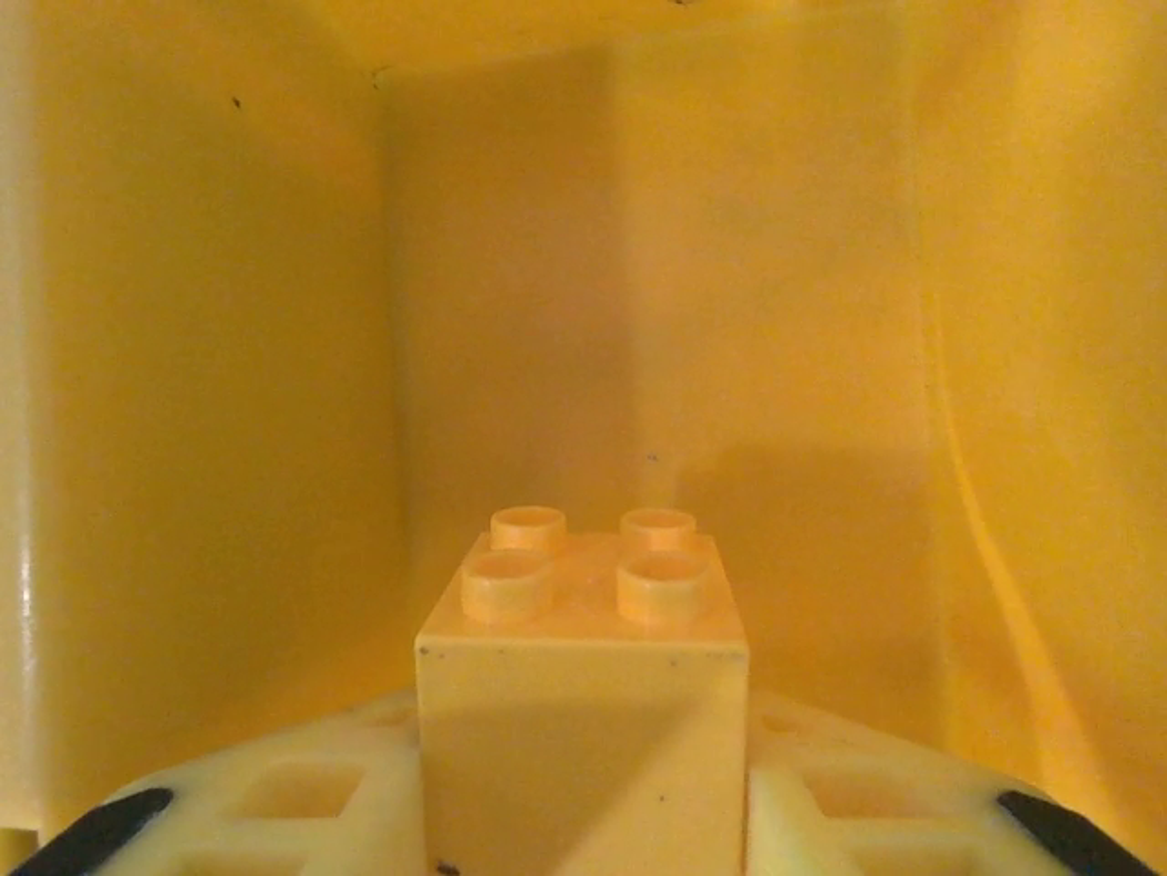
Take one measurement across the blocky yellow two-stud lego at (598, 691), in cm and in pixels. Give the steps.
True span ≈ 3.2 cm
Edge pixels: (418, 691), (746, 691)
Span in the image = 746 - 418 = 328 px
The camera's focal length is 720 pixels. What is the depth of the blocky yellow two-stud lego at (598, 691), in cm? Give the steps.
Distance = focal length · true span / span in the image = 720 · 3.2 / 328 = 7.0 cm
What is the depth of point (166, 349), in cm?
8.6
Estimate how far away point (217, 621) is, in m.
0.091
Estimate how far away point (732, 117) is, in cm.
12.9
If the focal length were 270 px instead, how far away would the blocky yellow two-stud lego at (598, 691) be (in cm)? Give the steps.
Distance = focal length · true span / span in the image = 270 · 3.2 / 328 = 2.6 cm
